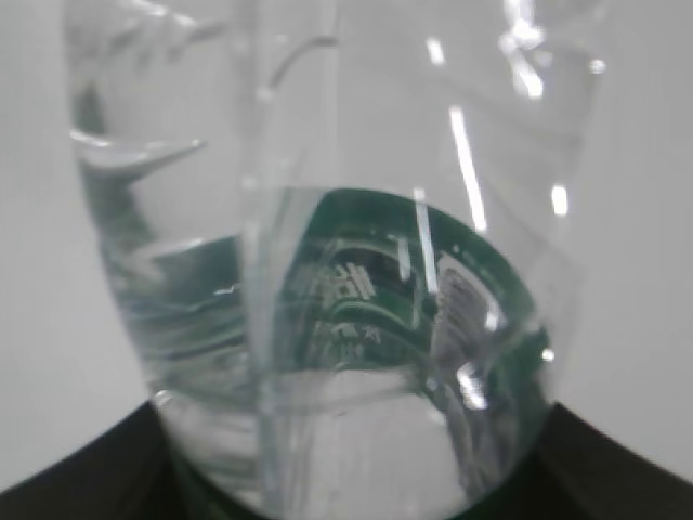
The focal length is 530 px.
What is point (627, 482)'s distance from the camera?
0.213 ft

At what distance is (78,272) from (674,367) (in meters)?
0.331

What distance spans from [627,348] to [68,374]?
30.9 centimetres

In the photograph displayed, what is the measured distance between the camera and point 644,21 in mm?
316

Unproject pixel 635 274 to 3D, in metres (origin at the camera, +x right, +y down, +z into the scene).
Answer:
(0.151, 0.018, 0.283)

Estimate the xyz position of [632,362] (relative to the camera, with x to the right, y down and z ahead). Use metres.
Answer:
(0.144, 0.062, 0.273)

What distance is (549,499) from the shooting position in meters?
0.066

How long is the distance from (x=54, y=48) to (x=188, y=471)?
0.932 feet

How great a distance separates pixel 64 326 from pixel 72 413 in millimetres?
53

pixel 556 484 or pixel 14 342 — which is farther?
pixel 14 342

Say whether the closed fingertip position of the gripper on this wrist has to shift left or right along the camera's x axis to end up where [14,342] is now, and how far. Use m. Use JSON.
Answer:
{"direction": "left", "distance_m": 0.163}

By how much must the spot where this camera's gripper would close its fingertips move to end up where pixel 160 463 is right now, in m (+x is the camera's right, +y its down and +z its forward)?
(-0.024, 0.004, -0.051)

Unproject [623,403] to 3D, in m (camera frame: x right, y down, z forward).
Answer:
(0.138, 0.082, 0.270)

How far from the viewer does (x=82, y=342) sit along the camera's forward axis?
32.6cm

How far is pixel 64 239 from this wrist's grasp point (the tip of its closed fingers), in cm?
24.6

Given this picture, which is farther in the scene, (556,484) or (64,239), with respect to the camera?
(64,239)

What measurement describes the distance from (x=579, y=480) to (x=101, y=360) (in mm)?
344

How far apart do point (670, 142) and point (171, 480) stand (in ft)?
1.000

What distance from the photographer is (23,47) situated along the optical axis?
0.861 ft

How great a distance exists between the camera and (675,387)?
0.869 ft

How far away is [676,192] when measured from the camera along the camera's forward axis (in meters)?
0.282

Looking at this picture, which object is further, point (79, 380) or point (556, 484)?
point (79, 380)

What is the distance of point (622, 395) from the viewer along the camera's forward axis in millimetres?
271

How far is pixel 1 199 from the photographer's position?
0.250 meters

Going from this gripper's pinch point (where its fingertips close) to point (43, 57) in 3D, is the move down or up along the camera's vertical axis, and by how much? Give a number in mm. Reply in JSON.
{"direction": "up", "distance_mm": 121}
